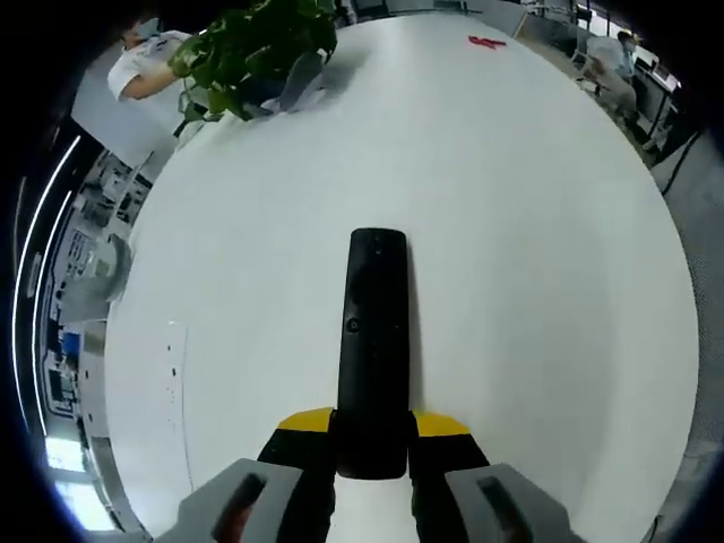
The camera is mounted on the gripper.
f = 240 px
Where in the image can you see the black remote control? (373, 339)
Next, the distance between the spot at pixel (291, 281) and the spot at pixel (515, 161). A rough figure will do. 219 mm
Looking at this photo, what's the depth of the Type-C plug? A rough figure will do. Type-C plug not visible
